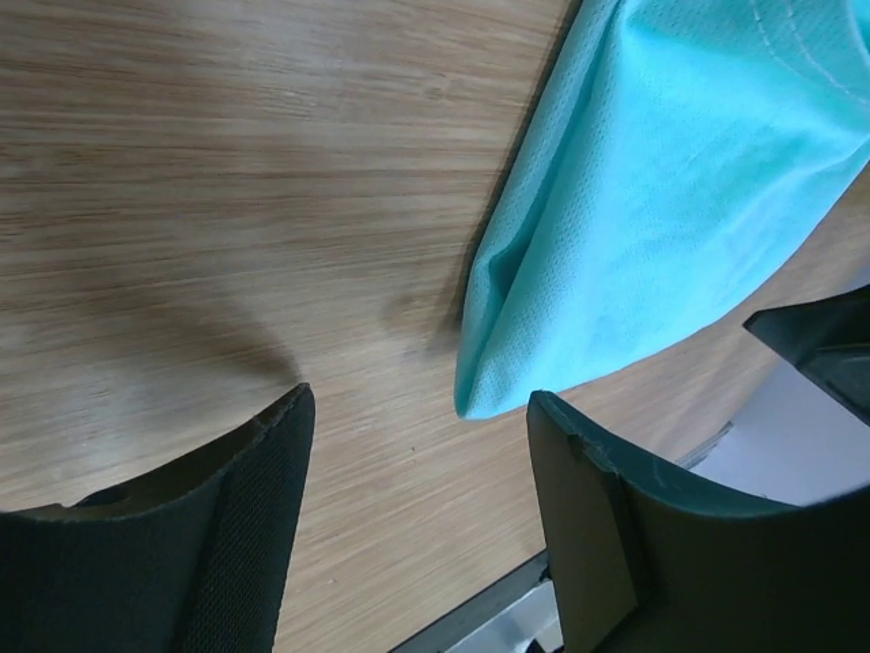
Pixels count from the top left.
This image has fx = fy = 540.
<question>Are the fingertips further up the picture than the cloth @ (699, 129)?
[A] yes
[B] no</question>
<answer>[B] no</answer>
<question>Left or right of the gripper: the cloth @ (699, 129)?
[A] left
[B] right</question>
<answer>[B] right</answer>
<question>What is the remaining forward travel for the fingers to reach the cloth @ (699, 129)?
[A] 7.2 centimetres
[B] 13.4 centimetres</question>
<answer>[A] 7.2 centimetres</answer>
